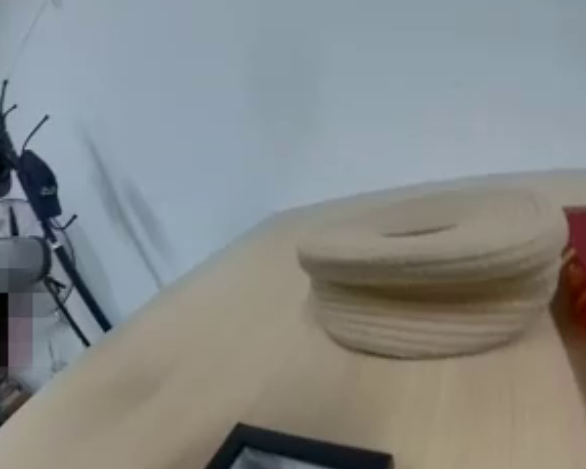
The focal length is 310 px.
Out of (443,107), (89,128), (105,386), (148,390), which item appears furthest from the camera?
(89,128)

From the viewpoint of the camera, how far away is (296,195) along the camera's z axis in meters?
1.037

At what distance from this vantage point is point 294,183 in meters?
1.021

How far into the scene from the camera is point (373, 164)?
0.885 meters

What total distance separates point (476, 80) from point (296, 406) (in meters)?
0.828

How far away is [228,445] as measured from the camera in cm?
17.0

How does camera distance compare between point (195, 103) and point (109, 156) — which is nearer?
point (195, 103)

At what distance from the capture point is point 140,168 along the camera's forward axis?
51.79 inches

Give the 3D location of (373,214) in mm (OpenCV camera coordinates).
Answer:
(80, -22, 310)

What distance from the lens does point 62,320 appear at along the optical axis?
2.299m

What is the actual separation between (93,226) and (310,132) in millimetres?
1423

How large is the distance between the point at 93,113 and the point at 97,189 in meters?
0.390

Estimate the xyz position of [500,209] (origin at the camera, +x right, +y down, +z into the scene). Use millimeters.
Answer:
(157, -27, 218)

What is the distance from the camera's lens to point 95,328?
7.209ft

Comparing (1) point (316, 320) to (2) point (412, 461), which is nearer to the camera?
(2) point (412, 461)

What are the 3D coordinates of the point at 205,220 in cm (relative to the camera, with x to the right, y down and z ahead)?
(-34.8, -6.6, 125.8)

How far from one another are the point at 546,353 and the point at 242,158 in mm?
1022

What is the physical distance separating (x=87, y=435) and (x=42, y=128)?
198.0 centimetres

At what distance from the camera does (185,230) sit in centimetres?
133.6

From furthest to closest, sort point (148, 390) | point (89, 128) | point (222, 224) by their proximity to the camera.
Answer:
point (89, 128), point (222, 224), point (148, 390)

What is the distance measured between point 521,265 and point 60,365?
3143 millimetres

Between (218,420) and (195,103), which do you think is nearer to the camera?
(218,420)

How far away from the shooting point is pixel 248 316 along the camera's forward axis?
0.382 meters
